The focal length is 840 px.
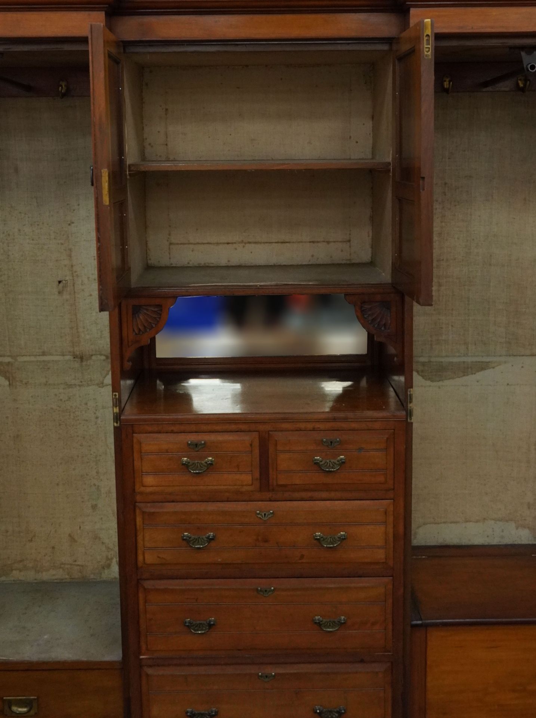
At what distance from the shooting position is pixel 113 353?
2.74m

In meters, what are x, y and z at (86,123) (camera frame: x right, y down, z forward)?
(-0.70, -0.91, 3.24)

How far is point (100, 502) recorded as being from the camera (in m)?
3.52

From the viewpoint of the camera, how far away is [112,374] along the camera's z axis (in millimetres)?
2758

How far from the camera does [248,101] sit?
3.13 m

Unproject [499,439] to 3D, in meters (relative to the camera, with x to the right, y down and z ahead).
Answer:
(0.96, 0.33, 3.48)

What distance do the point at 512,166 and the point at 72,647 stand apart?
2439 millimetres

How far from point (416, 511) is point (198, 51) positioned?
2.00m

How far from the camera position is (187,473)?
2.76 metres

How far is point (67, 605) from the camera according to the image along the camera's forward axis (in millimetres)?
3324

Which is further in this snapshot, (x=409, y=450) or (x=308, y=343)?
(x=308, y=343)

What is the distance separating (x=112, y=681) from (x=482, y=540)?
160 centimetres

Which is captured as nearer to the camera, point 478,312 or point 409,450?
point 409,450

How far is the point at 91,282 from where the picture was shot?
336 centimetres

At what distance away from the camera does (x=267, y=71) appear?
311 centimetres

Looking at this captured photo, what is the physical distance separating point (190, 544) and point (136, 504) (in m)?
0.22

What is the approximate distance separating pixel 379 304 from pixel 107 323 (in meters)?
1.18

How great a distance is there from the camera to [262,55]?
286 cm

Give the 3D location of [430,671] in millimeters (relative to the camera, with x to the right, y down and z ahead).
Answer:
(564, 1087, 2934)

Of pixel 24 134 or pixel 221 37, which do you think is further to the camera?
pixel 24 134

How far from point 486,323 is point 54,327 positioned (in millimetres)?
1740
